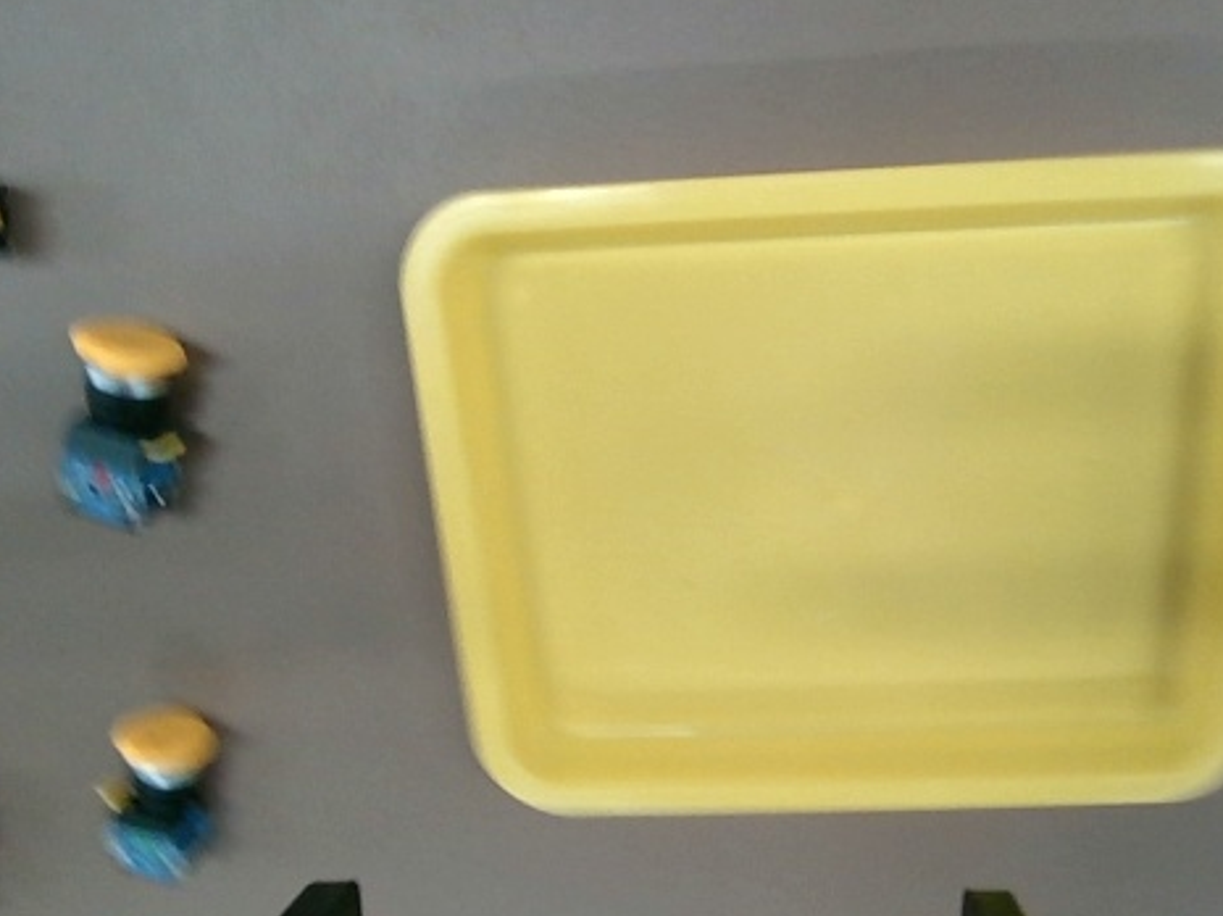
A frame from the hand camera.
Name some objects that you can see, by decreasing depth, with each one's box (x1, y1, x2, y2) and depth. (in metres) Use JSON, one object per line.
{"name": "small blue figurine", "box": [100, 705, 218, 882], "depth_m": 0.476}
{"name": "small blue figurine", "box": [58, 318, 187, 532], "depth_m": 0.411}

